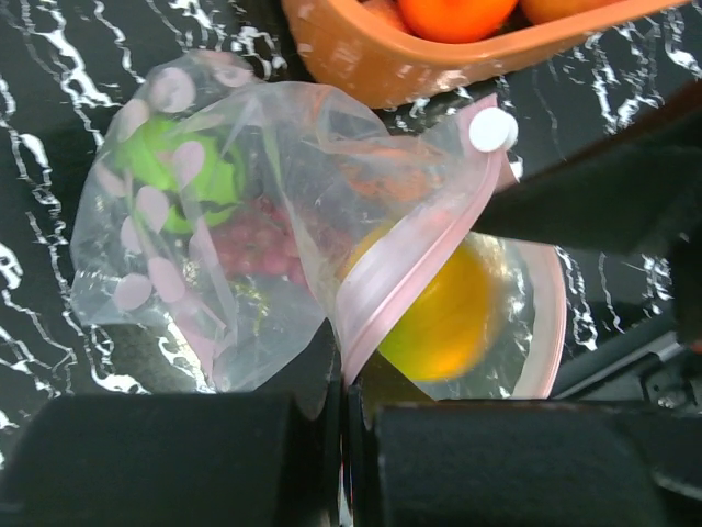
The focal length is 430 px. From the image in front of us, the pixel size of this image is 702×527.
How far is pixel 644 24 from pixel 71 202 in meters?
0.540

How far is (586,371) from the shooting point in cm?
43.8

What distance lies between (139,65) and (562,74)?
369 millimetres

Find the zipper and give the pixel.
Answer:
(417, 264)

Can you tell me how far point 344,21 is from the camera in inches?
7.66

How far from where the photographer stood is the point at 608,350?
0.439 meters

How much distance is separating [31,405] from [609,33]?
1.974ft

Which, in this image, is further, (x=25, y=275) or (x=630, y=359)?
(x=630, y=359)

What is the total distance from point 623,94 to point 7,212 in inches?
21.54

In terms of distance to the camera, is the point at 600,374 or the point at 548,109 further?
the point at 600,374

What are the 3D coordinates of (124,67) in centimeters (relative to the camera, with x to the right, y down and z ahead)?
(-17.4, -15.2, 32.2)

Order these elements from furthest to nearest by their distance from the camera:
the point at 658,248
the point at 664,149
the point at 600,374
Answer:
1. the point at 600,374
2. the point at 658,248
3. the point at 664,149

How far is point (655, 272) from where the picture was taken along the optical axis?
43.9 centimetres

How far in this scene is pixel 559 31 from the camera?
0.209 meters

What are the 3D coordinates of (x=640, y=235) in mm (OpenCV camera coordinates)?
(107, -12, 157)

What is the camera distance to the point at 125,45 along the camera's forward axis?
12.66 inches

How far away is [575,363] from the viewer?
432 mm

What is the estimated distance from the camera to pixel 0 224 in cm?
31.4
